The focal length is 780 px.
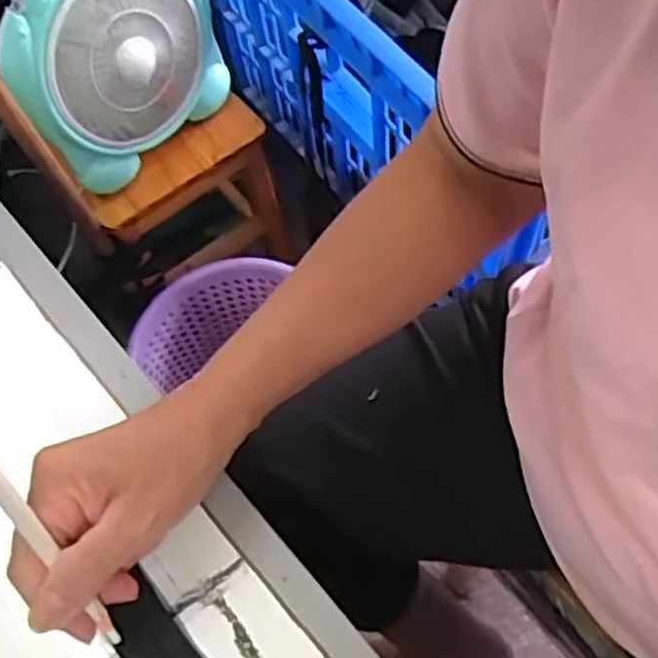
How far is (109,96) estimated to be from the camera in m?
0.82

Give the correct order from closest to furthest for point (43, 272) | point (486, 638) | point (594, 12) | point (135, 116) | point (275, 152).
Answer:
point (594, 12) → point (43, 272) → point (486, 638) → point (135, 116) → point (275, 152)

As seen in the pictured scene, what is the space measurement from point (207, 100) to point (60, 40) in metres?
0.19

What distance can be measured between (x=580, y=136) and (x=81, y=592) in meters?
0.27

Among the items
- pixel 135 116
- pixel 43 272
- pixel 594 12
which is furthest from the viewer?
pixel 135 116

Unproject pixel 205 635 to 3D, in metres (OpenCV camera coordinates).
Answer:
(-0.060, 0.149, 0.374)

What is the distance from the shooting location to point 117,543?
0.34m

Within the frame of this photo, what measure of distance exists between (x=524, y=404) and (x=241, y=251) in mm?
678

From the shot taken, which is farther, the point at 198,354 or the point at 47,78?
the point at 198,354

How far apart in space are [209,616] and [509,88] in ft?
0.91

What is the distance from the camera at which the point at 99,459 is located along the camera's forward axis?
35.1cm

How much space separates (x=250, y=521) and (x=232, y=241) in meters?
0.70

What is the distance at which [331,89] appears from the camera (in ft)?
3.04

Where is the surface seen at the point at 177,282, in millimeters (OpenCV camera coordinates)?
(-195, -59, 1016)

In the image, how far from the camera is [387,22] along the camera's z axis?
3.645ft

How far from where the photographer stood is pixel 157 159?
2.986ft

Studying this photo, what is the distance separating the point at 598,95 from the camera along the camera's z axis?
0.826 feet

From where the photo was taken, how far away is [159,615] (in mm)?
379

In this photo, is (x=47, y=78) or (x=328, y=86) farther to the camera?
(x=328, y=86)

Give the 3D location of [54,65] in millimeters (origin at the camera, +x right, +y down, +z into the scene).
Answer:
(-263, -252, 770)

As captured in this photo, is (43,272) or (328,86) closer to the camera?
(43,272)

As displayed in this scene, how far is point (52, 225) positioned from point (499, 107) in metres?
1.04

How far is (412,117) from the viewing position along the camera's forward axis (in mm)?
796
